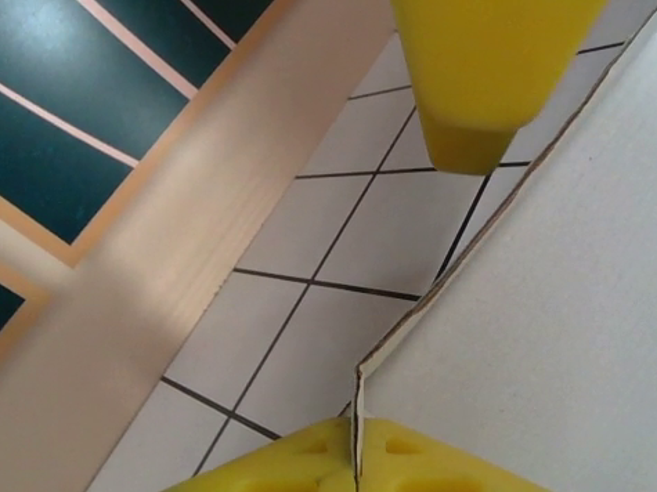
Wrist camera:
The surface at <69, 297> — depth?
It's 36.6 cm away.
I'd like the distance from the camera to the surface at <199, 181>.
The camera is 42.4 cm from the surface at <199, 181>.
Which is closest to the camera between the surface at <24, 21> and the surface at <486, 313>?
I'd say the surface at <486, 313>.
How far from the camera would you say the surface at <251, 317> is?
It's 39.0 cm away.
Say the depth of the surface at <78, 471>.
Close to 37.4 cm.
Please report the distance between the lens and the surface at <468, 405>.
Looks like 11.9 cm.
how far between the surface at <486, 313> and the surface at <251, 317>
28.6 cm
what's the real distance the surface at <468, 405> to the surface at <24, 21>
About 35.8 cm, straight-line.
